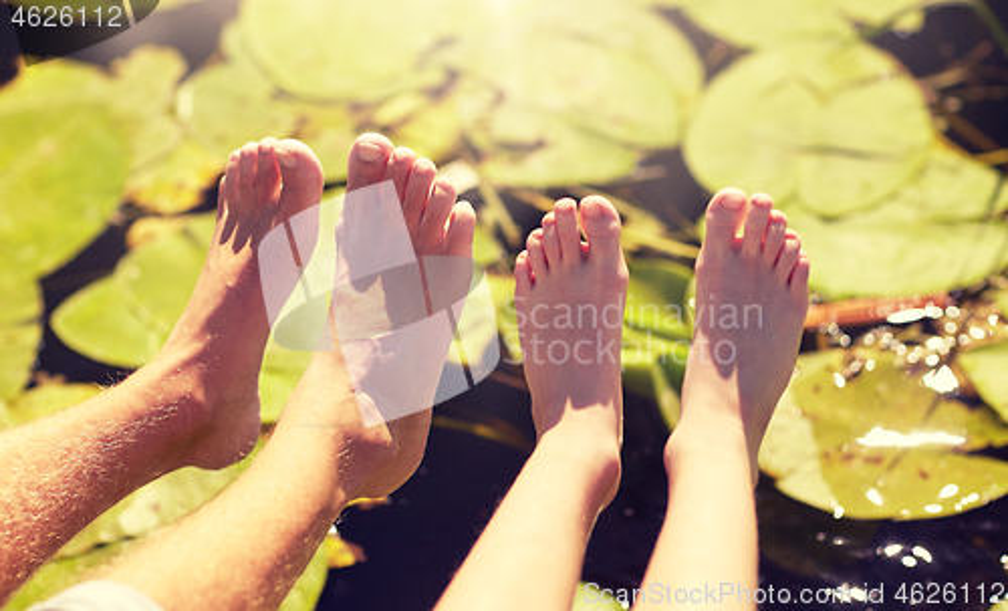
### In the actual world, pixel (x=569, y=287) is how far from the green lily pad seen at (x=811, y=126)?
A string stretched from pixel (x=569, y=287) to the green lily pad seen at (x=811, y=126) would measure 295 millimeters.

### Any idea how far pixel (x=855, y=5) is from pixel (x=867, y=192)?
The actual distance between pixel (x=855, y=5) and pixel (x=867, y=192) is close to 256 millimeters.

### From the camera, how far is the green lily pad seen at (x=811, y=126)?
The green lily pad seen at (x=811, y=126) has a depth from the camera of 666 millimeters.

### What's the camera's distance to pixel (x=855, y=5)?
Seen from the camera, pixel (x=855, y=5) lies at a depth of 746 millimeters.

